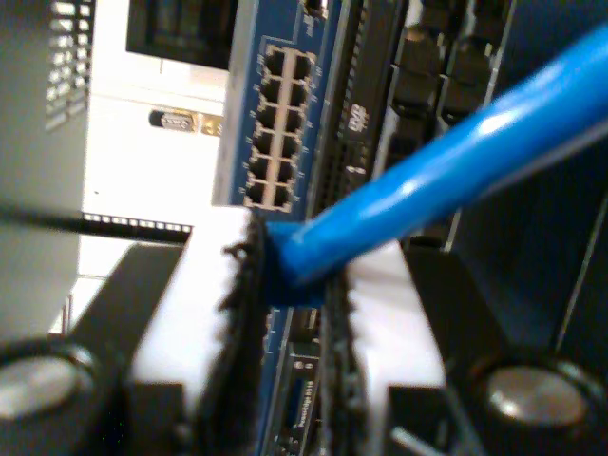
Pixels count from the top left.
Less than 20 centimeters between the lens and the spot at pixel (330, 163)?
Nope.
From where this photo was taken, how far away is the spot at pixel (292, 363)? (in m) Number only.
0.366
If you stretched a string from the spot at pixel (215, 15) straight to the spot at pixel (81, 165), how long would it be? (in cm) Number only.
212.5
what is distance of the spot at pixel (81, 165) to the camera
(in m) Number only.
0.663
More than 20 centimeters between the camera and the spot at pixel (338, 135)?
Yep.
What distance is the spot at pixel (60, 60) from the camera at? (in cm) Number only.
51.9
